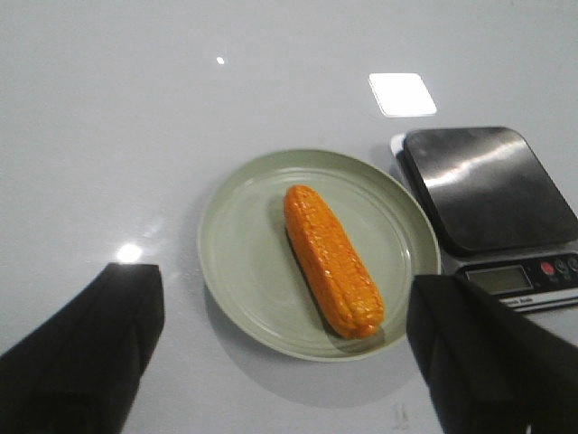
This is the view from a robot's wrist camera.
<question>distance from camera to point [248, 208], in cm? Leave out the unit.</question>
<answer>38.3</answer>
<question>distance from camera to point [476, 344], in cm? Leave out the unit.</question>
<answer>8.3</answer>
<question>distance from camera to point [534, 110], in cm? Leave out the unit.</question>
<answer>55.2</answer>
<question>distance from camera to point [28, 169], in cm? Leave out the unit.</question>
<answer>38.6</answer>
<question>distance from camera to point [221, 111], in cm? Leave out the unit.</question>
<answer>46.5</answer>
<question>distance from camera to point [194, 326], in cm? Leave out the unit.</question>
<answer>32.5</answer>
